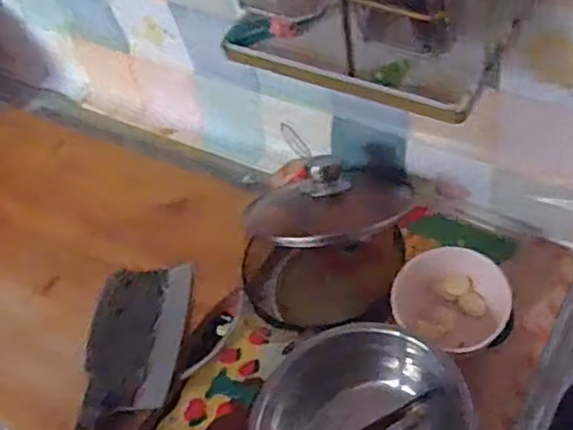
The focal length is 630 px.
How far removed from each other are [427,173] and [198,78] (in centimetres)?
33.2

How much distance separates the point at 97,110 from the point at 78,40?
9.2 centimetres

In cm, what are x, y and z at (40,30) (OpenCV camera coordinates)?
(-31.9, -24.6, 99.9)

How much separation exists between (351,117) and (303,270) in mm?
183

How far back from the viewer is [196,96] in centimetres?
89.3

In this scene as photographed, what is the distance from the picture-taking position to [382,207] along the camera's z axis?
0.723 m

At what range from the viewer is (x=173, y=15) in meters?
0.823

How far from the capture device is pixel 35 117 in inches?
36.35

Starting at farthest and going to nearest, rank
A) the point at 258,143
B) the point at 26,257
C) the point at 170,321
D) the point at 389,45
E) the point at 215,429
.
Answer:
the point at 258,143 > the point at 26,257 > the point at 170,321 > the point at 215,429 > the point at 389,45

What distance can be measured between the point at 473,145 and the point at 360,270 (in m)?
0.189

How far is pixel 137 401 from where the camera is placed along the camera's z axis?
2.077 feet

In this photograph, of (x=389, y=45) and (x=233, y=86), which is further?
(x=233, y=86)

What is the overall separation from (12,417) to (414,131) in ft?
1.671

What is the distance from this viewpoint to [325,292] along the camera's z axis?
68.6 cm

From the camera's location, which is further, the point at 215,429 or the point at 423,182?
the point at 423,182

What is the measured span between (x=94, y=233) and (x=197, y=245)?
12.4cm

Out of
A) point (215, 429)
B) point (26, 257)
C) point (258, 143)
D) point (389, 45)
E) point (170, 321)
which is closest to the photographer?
point (389, 45)

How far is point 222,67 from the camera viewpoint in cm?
83.3

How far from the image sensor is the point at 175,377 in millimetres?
652

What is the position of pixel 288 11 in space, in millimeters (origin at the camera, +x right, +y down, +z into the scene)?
(6, -139, 464)

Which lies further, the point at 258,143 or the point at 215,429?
the point at 258,143

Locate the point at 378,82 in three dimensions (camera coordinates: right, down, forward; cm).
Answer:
(6.9, -9.4, 46.2)

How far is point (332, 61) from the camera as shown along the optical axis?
479 mm
